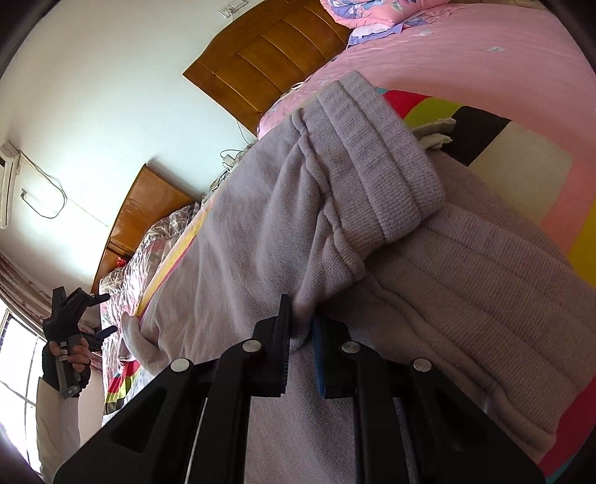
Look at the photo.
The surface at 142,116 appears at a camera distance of 1.042m.
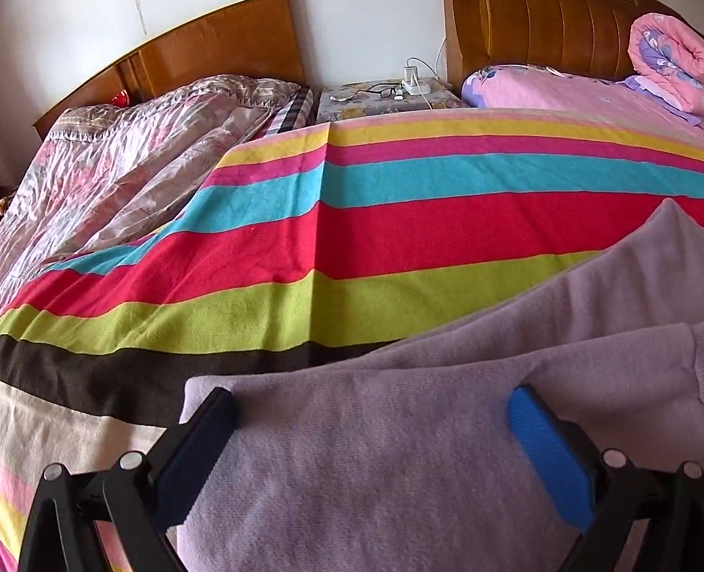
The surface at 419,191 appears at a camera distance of 0.230m.
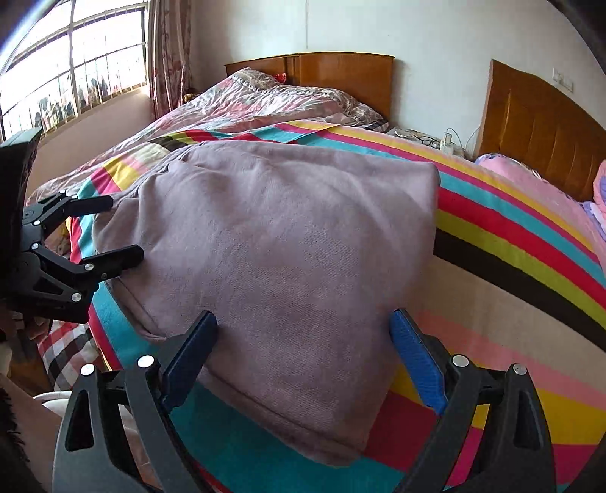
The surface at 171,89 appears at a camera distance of 1.504m.
